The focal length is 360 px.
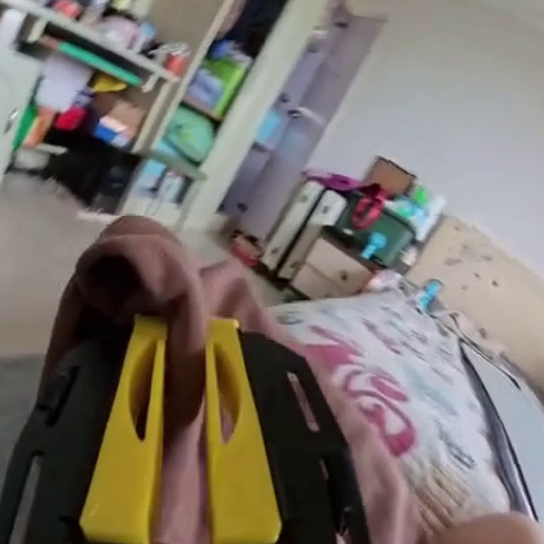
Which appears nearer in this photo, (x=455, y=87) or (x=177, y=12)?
(x=177, y=12)

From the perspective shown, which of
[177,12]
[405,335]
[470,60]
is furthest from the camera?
[470,60]

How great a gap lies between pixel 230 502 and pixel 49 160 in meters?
2.74

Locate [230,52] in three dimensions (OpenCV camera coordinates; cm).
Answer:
(-23.1, -164.6, 246.4)

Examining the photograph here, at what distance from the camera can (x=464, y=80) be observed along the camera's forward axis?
2785mm

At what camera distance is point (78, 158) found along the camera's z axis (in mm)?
2182

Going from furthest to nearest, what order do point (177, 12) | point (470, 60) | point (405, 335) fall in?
point (470, 60), point (177, 12), point (405, 335)

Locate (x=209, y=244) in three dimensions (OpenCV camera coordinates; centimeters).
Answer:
(-51.2, -23.3, 301.2)

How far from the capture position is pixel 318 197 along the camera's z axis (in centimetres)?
280.9

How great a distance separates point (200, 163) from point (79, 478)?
114.73 inches

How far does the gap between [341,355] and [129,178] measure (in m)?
2.15

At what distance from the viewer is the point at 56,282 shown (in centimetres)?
132.3

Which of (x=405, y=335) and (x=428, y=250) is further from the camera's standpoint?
(x=428, y=250)

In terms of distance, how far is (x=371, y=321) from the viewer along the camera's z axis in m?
0.97

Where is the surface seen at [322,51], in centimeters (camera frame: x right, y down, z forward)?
(58.2, -214.6, 325.9)

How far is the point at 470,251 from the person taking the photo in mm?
2740

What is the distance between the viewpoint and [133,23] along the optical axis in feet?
5.76

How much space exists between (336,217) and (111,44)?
194.6 cm

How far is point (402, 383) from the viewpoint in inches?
24.26

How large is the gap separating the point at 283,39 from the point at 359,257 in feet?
5.96

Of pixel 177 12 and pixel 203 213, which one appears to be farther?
pixel 203 213

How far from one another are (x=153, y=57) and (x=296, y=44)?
4.321ft

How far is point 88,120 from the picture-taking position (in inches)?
82.22
